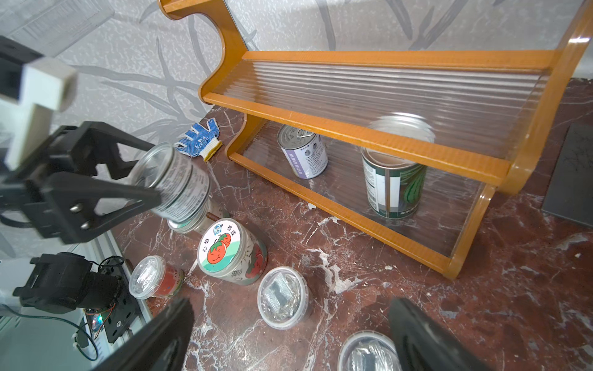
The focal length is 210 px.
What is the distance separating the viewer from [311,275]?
0.332 metres

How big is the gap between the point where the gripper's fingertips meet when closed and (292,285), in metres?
0.194

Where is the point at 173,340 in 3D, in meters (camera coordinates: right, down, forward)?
(-0.045, 0.055, 0.080)

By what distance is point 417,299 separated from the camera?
268 mm

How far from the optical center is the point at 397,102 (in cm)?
24.4

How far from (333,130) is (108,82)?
681 mm

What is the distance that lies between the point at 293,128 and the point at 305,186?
109 mm

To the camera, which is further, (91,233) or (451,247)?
(451,247)

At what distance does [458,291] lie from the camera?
0.844 feet

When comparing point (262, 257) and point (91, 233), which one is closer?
point (91, 233)

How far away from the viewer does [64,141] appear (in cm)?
20.6

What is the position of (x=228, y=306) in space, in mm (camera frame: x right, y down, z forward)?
(-105, 191, 358)

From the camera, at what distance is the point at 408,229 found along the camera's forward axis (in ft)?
1.012

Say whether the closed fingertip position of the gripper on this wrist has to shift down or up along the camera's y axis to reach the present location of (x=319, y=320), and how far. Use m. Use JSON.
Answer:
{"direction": "down", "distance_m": 0.127}

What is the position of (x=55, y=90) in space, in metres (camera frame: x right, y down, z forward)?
(-0.185, -0.071, 0.164)

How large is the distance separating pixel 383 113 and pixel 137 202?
28.5 cm

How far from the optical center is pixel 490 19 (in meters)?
0.367

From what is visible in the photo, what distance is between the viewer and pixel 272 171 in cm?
47.4

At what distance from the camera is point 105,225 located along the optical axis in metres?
0.205

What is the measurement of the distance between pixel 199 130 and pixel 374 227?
611 mm

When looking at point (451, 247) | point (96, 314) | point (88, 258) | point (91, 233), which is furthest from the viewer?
point (88, 258)

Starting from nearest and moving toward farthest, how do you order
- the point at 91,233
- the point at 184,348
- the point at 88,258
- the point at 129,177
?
the point at 184,348
the point at 91,233
the point at 129,177
the point at 88,258

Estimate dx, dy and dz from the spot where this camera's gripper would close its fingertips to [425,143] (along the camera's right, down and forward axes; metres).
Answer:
(0.128, -0.089, 0.103)

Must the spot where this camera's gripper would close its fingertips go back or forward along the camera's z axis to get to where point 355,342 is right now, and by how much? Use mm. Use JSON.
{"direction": "forward", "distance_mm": 123}

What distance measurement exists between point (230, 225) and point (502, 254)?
365 mm

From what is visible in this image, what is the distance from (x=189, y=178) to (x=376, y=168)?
21.6 centimetres

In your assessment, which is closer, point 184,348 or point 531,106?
point 184,348
